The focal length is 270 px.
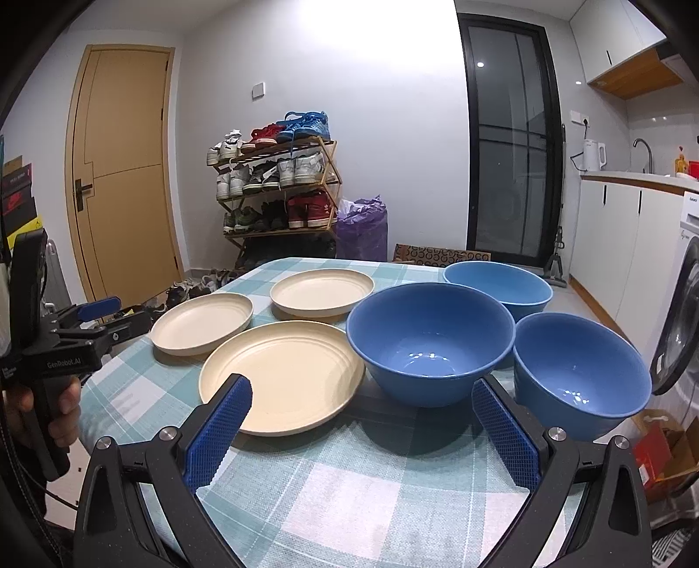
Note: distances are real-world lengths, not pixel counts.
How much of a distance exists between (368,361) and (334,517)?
0.129m

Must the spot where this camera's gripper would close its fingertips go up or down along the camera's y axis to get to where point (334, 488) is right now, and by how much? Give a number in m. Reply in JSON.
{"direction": "down", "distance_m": 0.112}

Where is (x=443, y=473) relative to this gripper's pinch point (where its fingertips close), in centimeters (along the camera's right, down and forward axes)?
(6.6, 10.6, 5.3)

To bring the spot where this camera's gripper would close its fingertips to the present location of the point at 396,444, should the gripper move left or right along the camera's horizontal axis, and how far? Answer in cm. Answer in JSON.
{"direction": "right", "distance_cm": 2.9}

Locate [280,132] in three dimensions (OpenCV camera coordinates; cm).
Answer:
(-37.2, -77.0, 99.7)

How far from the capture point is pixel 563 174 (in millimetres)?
1375

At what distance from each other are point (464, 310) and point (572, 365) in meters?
0.159

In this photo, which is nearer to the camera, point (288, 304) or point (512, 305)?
point (512, 305)

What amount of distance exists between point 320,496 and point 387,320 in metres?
0.204

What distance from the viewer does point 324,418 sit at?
0.214 m

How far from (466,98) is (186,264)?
235.7 centimetres

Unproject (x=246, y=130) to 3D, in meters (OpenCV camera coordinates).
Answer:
(-0.735, -1.087, 1.330)

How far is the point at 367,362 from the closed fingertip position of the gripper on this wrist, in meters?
0.076

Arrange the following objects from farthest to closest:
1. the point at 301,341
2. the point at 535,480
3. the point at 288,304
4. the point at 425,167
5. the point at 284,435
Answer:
1. the point at 425,167
2. the point at 288,304
3. the point at 301,341
4. the point at 284,435
5. the point at 535,480

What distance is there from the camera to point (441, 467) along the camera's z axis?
0.188 m

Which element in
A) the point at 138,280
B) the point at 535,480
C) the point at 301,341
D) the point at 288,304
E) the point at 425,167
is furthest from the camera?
the point at 138,280

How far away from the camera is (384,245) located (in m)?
1.272

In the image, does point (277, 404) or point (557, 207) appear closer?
point (277, 404)

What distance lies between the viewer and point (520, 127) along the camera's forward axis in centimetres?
137.3

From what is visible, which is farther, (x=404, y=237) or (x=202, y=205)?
(x=202, y=205)

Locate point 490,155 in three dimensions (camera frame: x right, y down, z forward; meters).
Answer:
(0.919, -1.046, 1.550)

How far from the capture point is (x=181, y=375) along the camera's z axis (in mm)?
297

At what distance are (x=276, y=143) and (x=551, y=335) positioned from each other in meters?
1.271

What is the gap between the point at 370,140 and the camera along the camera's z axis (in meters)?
1.172

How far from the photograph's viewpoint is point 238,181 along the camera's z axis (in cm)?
115.6

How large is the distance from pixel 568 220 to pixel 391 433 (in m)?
2.106

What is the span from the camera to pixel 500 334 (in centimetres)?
24.4
